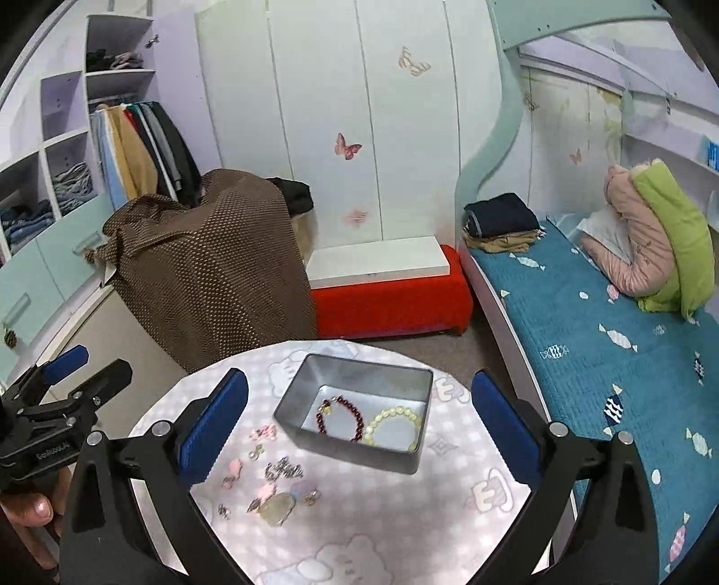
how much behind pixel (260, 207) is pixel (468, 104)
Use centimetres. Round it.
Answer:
Close to 14 cm.
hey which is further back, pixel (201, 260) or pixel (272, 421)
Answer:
Pixel (201, 260) is further away.
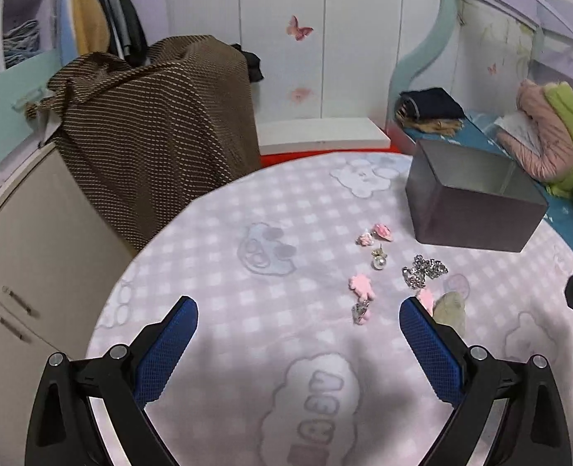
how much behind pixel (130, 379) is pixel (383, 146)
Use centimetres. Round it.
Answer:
Close to 100 cm.
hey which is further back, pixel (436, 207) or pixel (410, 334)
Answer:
Pixel (436, 207) is further away.
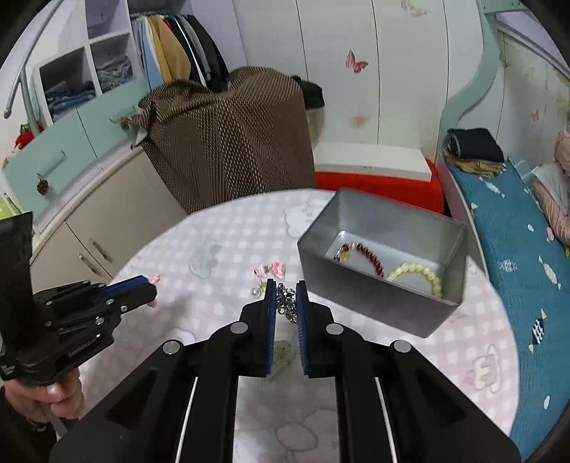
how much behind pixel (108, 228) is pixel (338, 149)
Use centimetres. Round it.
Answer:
Close to 55 cm.
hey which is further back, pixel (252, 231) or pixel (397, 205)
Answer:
Pixel (252, 231) is further away.
